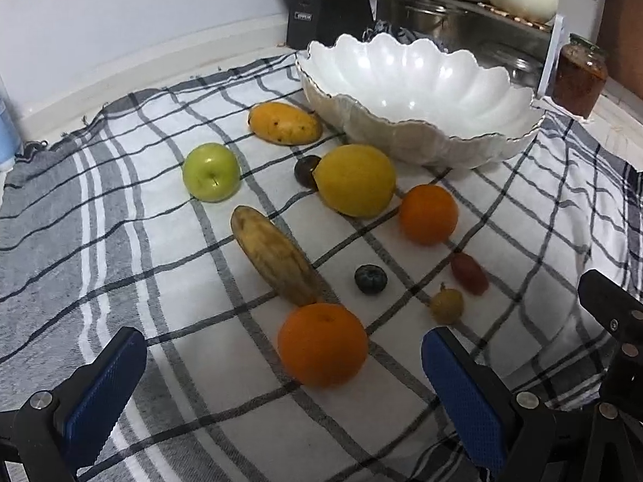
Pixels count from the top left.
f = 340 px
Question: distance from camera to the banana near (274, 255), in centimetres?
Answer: Close to 21.1 centimetres.

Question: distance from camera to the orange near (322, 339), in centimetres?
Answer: Close to 15.9 centimetres.

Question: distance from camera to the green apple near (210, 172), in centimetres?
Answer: Close to 25.8 centimetres.

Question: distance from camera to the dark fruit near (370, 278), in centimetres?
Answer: Close to 20.9 centimetres.

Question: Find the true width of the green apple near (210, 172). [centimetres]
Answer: Just about 4.7 centimetres.

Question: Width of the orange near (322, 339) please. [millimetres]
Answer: I'd say 46 millimetres.

